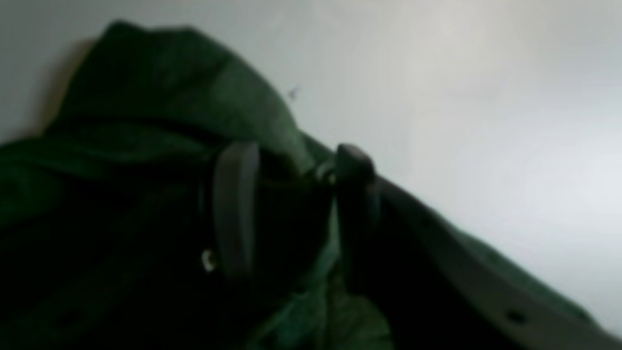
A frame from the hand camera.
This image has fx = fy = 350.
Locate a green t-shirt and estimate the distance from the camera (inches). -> x=155, y=93, 5.1 in
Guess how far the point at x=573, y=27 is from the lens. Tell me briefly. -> It's about 6.8 in away.
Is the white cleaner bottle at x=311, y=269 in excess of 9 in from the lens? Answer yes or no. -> I can't spot any white cleaner bottle.
